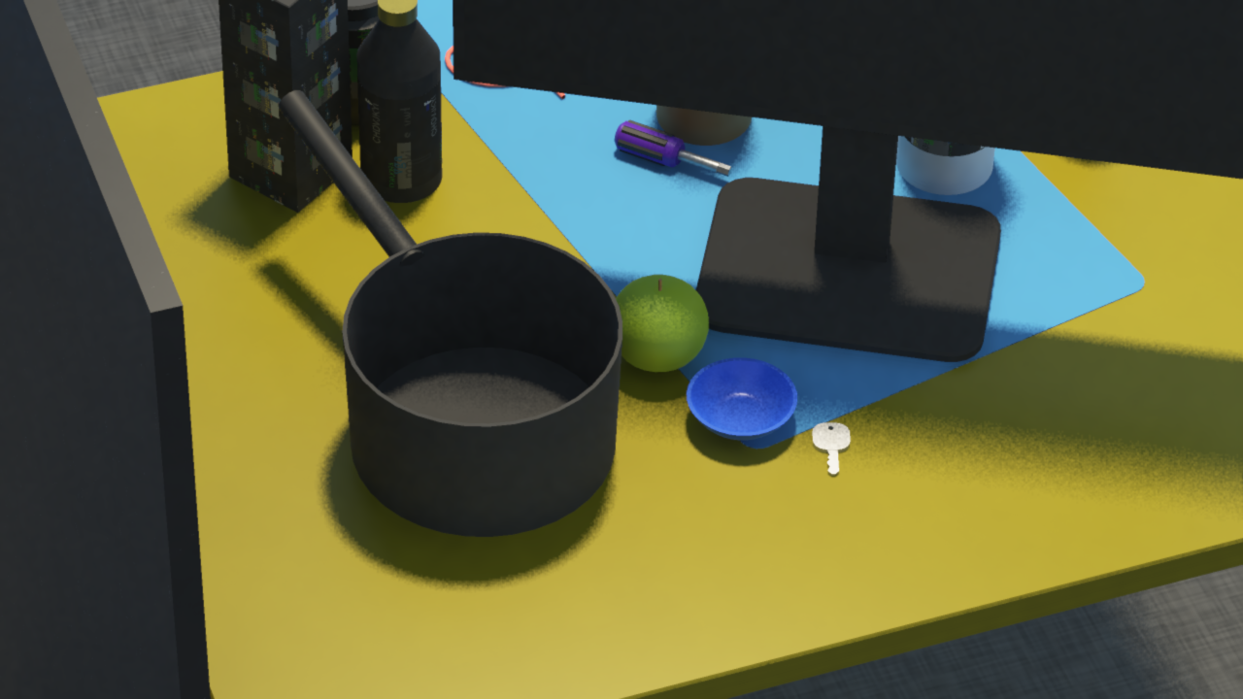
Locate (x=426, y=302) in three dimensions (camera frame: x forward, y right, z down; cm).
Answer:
(324.7, -14.3, -3.5)

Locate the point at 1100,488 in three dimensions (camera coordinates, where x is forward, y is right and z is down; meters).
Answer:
(3.203, 0.348, 0.101)

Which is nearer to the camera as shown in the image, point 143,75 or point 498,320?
point 498,320

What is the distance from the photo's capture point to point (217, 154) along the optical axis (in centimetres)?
344.7

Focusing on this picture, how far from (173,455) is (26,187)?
374mm

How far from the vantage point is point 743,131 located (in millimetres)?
3474

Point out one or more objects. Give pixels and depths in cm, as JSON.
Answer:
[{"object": "screwdriver", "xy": [660, 148], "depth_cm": 343.0}, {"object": "key", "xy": [831, 443], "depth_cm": 322.7}]

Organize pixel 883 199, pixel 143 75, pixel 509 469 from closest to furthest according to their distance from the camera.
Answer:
pixel 509 469, pixel 883 199, pixel 143 75

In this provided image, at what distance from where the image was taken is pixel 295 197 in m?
3.389

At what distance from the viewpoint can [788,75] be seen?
3231mm

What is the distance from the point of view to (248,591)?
3.116 m

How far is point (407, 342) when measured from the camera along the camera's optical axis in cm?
326.1

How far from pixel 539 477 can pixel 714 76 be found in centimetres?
33.8

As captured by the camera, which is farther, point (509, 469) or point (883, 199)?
point (883, 199)

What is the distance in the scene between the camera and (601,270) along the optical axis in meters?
3.359

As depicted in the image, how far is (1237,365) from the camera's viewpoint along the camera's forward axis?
3298 mm

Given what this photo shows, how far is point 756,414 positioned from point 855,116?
0.231m

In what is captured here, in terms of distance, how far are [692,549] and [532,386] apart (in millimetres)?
198
